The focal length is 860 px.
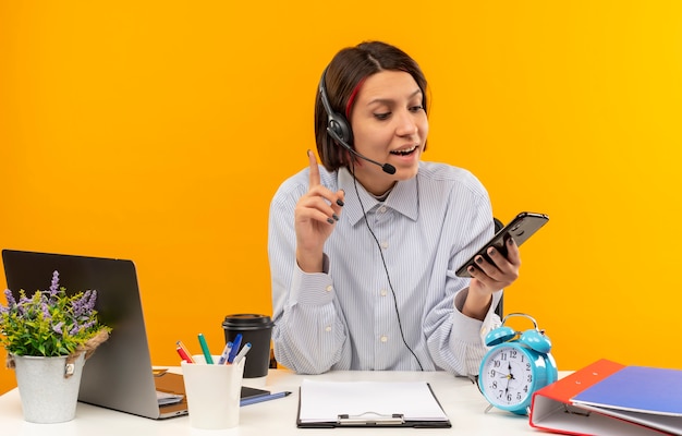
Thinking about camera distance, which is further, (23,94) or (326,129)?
(23,94)

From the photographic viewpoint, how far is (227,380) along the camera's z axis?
4.68 ft

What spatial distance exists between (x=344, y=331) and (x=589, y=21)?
1.88m

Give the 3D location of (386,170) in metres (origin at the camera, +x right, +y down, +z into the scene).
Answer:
(0.11, -0.12, 2.11)

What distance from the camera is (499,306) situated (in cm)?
219

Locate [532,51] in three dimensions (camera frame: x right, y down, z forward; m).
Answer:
(0.76, -0.66, 3.42)

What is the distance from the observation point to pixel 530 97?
3.42 m

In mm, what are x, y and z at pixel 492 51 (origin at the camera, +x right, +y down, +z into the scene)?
(607, -664, 3420)

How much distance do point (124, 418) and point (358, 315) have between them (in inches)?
33.4

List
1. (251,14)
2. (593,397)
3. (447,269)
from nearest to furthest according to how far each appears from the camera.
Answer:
(593,397), (447,269), (251,14)

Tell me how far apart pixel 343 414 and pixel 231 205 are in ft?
6.60

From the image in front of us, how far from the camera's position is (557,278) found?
11.3 feet

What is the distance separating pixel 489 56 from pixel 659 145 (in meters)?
0.77

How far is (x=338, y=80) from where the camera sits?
7.48 feet

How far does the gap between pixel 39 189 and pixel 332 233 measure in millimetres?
1667

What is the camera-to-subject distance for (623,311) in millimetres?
3438

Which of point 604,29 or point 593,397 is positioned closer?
point 593,397

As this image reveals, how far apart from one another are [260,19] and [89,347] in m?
2.15

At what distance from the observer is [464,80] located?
3.43 m

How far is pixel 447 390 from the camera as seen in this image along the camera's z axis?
1764 millimetres

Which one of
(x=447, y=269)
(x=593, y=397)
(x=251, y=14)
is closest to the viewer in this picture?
(x=593, y=397)

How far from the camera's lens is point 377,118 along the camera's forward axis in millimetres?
2201

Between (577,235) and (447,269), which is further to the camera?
(577,235)
